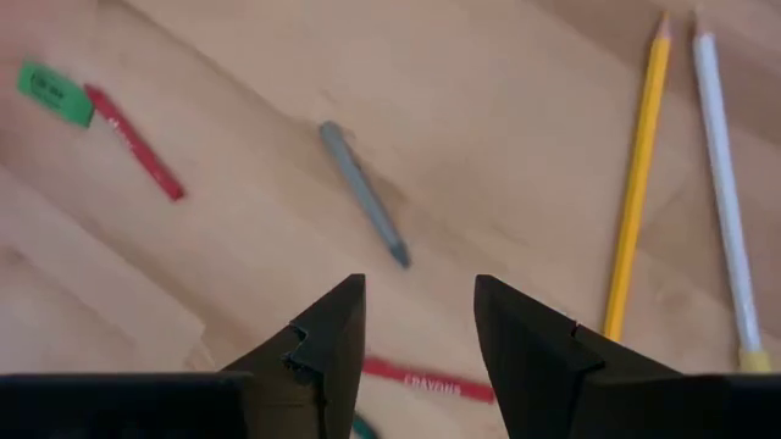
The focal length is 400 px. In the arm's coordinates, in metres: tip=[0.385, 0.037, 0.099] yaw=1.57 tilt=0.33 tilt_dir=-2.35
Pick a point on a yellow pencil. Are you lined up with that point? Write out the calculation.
Yellow pencil: pixel (636, 183)
Going straight down, the gripper lands at: (454, 231)
Error right in the picture ~ 0.085 m
Error up in the picture ~ 0.026 m
Picture right, in the arm's axes = (cos(yaw), sin(yaw)) = (cos(1.57), sin(1.57)) = (0.001, 1.000)
Picture up, in the arm's axes = (-sin(yaw), cos(yaw)) = (-1.000, 0.001)
Move = error right * picture right + error up * picture up = 0.085 * (0.001, 1.000) + 0.026 * (-1.000, 0.001) = (-0.026, 0.085) m
New position = tip + move = (0.385, 0.037) + (-0.026, 0.085) = (0.359, 0.122) m
Distance to move = sqrt((-0.026)**2 + 0.085**2) = 0.089 m
Lined up (within 0.02 m)? 0.089 >= 0.02, so no
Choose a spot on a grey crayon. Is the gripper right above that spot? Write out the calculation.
Grey crayon: pixel (364, 193)
Going straight down, the gripper lands at: (454, 231)
Error right in the picture ~ -0.048 m
Error up in the picture ~ 0.019 m
Picture right, in the arm's axes = (cos(yaw), sin(yaw)) = (cos(1.57), sin(1.57)) = (0.001, 1.000)
Picture up, in the arm's axes = (-sin(yaw), cos(yaw)) = (-1.000, 0.001)
Move = error right * picture right + error up * picture up = -0.048 * (0.001, 1.000) + 0.019 * (-1.000, 0.001) = (-0.019, -0.048) m
New position = tip + move = (0.385, 0.037) + (-0.019, -0.048) = (0.366, -0.011) m
Distance to move = sqrt((-0.019)**2 + (-0.048)**2) = 0.052 m
Lined up (within 0.02 m)? 0.052 >= 0.02, so no
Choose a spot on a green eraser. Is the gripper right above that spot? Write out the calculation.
Green eraser: pixel (55, 94)
Going straight down, the gripper lands at: (454, 231)
Error right in the picture ~ -0.247 m
Error up in the picture ~ 0.078 m
Picture right, in the arm's axes = (cos(yaw), sin(yaw)) = (cos(1.57), sin(1.57)) = (0.001, 1.000)
Picture up, in the arm's axes = (-sin(yaw), cos(yaw)) = (-1.000, 0.001)
Move = error right * picture right + error up * picture up = -0.247 * (0.001, 1.000) + 0.078 * (-1.000, 0.001) = (-0.078, -0.247) m
New position = tip + move = (0.385, 0.037) + (-0.078, -0.247) = (0.307, -0.210) m
Distance to move = sqrt((-0.078)**2 + (-0.247)**2) = 0.259 m
Lined up (within 0.02 m)? 0.259 >= 0.02, so no
